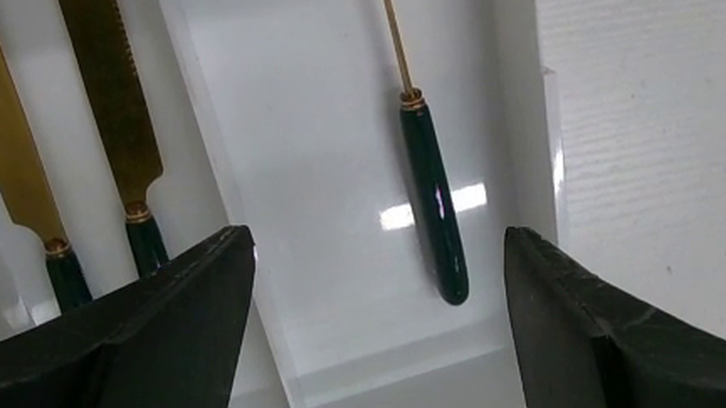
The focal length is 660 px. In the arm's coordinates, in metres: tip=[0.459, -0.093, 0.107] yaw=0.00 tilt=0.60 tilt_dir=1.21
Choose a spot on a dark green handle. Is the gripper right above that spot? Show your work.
Dark green handle: at (419, 133)
Spot straight below the gripper: (325, 136)
Offset right in the picture ≈ 0.031 m
Offset up in the picture ≈ 0.002 m
Picture right, in the arm's axes = (cos(yaw), sin(yaw)) = (cos(0.00), sin(0.00)) = (1.000, 0.000)
Picture up, in the arm's axes = (-sin(yaw), cos(yaw)) = (0.000, 1.000)
Move = offset right × picture right + offset up × picture up = 0.031 × (1.000, 0.000) + 0.002 × (0.000, 1.000) = (0.031, 0.002) m
New position = tip + move = (0.459, -0.093) + (0.031, 0.002) = (0.490, -0.091) m
Length of the move = √(0.031² + 0.002²) = 0.031 m
Lined up (within 0.02 m)? 0.031 ≥ 0.02, so no
